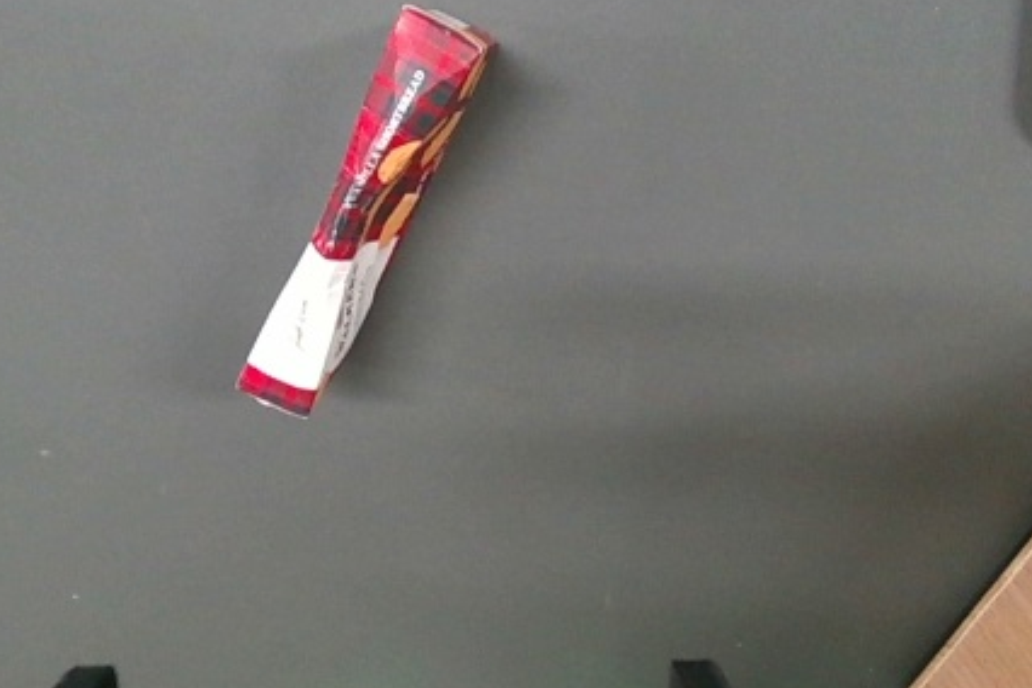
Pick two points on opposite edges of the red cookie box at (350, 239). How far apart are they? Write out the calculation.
Physical size ~ 21.1 cm
Edge pixels: (273, 406), (453, 17)
Apparent size = sqrt((453 - 273)**2 + (406 - 17)**2) = 429 px
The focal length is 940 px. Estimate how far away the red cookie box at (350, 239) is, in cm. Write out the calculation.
Depth = focal length * physical size / apparent size = 940 * 21.1 / 429 = 46.2 cm
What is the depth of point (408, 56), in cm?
42.0
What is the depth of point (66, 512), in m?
0.640
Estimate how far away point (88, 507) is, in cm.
63.7
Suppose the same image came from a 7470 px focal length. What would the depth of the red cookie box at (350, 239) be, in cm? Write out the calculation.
Depth = focal length * physical size / apparent size = 7470 * 21.1 / 429 = 367.4 cm
